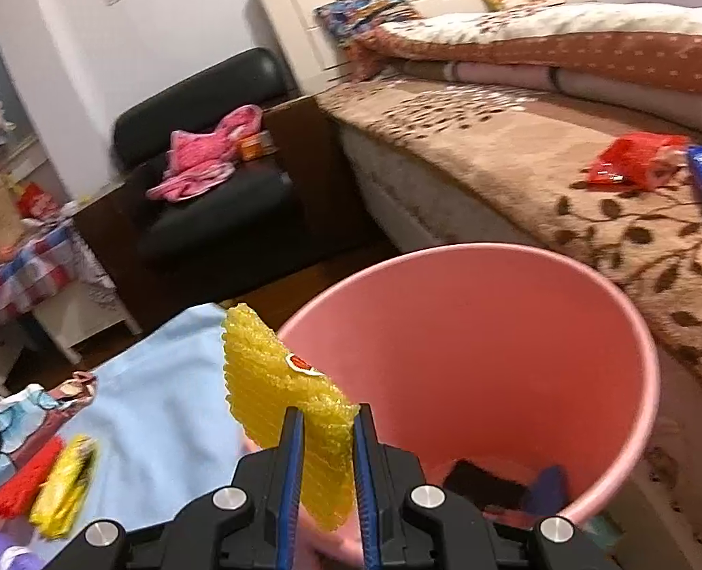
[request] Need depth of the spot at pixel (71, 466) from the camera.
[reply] 25.0 cm
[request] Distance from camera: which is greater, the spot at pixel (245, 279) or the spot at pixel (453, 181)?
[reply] the spot at pixel (245, 279)
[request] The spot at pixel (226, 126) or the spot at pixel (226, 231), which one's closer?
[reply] the spot at pixel (226, 231)
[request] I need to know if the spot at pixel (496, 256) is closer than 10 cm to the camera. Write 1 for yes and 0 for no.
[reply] 0
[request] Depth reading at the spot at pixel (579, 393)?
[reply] 24.9 cm
